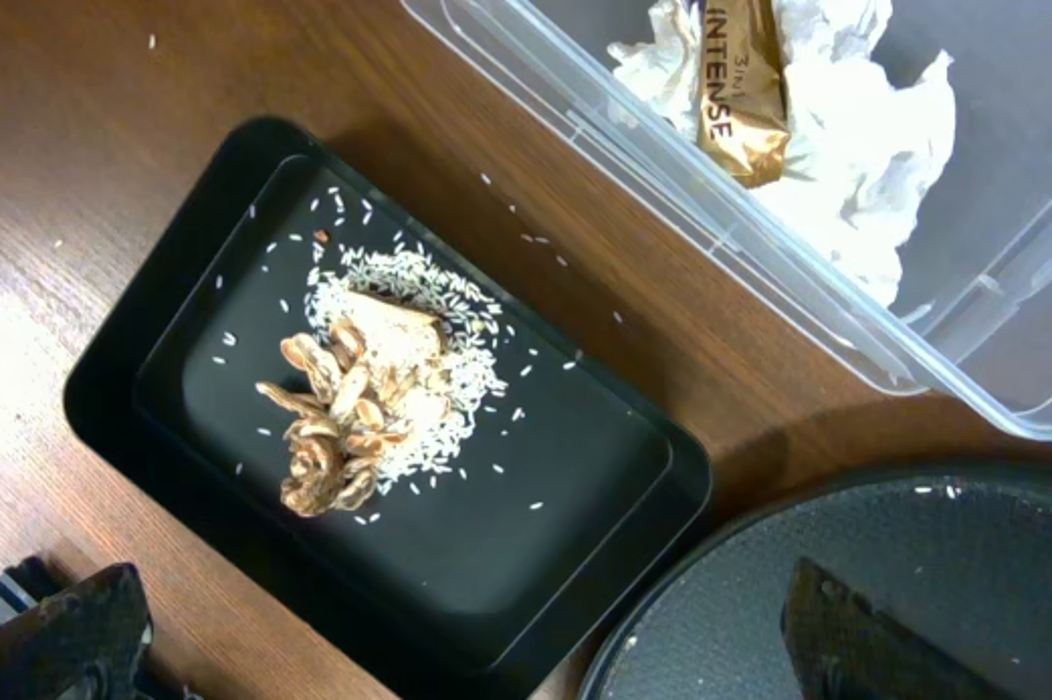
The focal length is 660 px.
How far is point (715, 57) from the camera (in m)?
0.274
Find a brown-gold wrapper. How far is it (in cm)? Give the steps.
Position in the image: (742, 69)
Endpoints: (701, 93), (782, 93)
Span in pixels = 782 - 701 = 81 px
True span ≈ 3.4 cm
Depth = focal length · true span / span in pixels = 660 · 3.4 / 81 = 27.7 cm
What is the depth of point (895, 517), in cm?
31.5
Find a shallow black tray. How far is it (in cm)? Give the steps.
Position in the image: (459, 592)
Endpoints: (152, 257), (604, 612)
Span in pixels = √((604 - 152)² + (612 - 257)²) = 575 px
True span ≈ 28.1 cm
Depth = focal length · true span / span in pixels = 660 · 28.1 / 575 = 32.3 cm
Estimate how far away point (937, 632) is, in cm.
31.9
